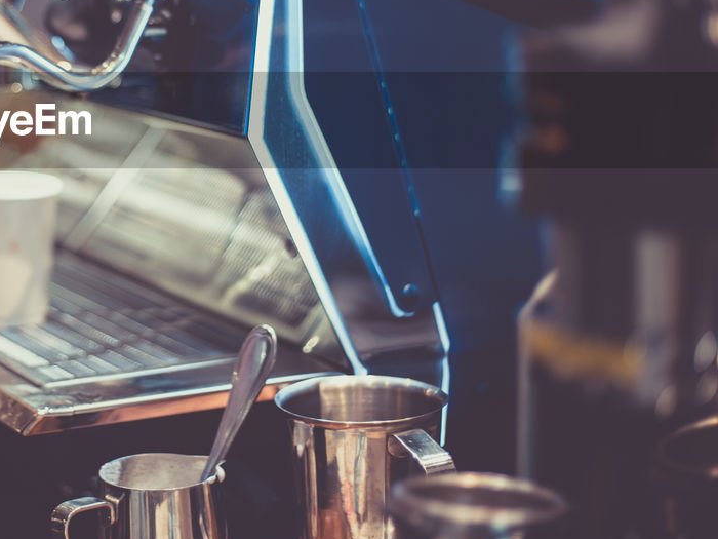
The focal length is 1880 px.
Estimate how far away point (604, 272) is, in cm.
90.8
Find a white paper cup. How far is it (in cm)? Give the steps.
Pixel: (2, 244)
Endpoints: (0, 171), (4, 326)
Size in the image = sqrt((4 - 0)^2 + (326 - 171)^2) = 155 px
Real size ≈ 10.2 cm
Distance from the camera = focal length * real size / size in the image = 1880 * 10.2 / 155 = 123.7 cm
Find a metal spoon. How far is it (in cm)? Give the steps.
Pixel: (243, 390)
Endpoints: (204, 480), (269, 326)
Size in the image = sqrt((269 - 204)^2 + (480 - 326)^2) = 167 px
Real size ≈ 8.8 cm
Distance from the camera = focal length * real size / size in the image = 1880 * 8.8 / 167 = 99.1 cm
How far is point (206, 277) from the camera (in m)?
1.296
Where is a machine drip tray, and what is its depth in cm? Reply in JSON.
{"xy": [96, 354], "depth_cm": 117.3}
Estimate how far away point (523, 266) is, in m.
1.185
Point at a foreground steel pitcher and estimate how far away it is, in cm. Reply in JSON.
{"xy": [358, 457], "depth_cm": 96.4}
